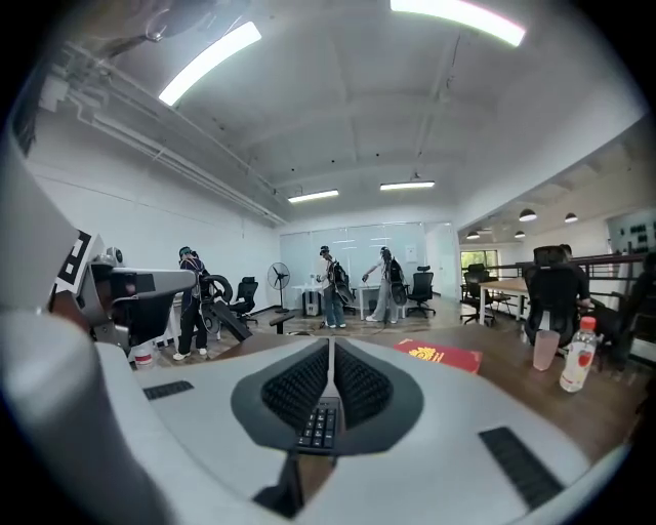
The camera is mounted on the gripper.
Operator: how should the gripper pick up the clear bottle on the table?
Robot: Gently around the body, keeping it upright
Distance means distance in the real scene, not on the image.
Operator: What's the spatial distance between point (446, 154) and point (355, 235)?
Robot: roughly 3.09 m
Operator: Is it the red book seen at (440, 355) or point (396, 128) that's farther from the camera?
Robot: point (396, 128)
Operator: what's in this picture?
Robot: A fisheye wrist-camera view of a gripper over a table with a red item, a cup and a bottle, in a white-walled office where people stand and sit in the background.
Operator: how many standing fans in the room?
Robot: One
